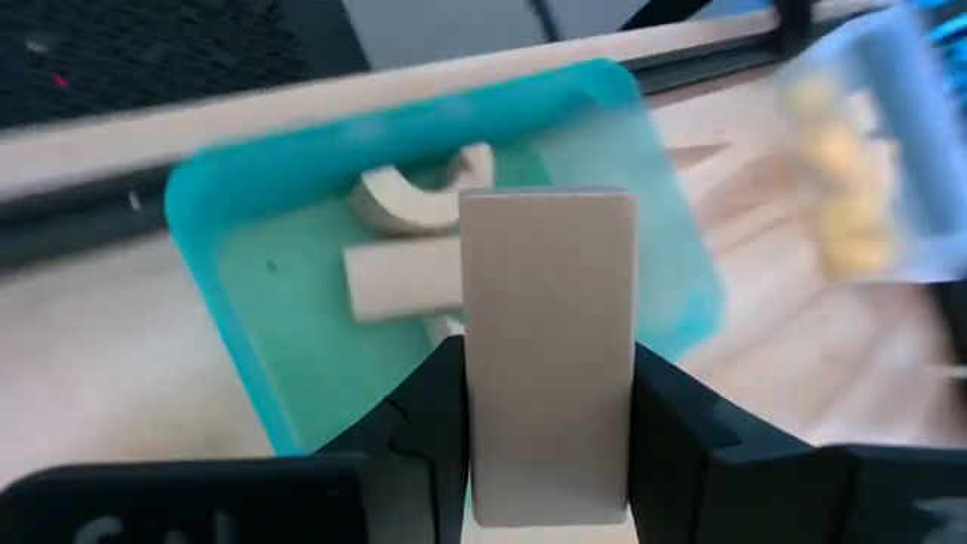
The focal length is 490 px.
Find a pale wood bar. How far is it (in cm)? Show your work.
Location: (547, 348)
Edges: (466, 359), (634, 355)
Apparent size = √((634 - 466)² + (359 - 355)²) = 168 px
True size ≈ 2.9 cm
Depth = focal length · true size / apparent size = 490 · 2.9 / 168 = 8.5 cm
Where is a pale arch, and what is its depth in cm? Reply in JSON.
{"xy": [411, 197], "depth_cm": 18.7}
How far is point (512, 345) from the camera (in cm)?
8.4
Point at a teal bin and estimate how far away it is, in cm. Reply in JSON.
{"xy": [272, 302], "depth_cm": 19.1}
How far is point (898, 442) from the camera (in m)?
0.387
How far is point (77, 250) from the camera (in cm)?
16.3
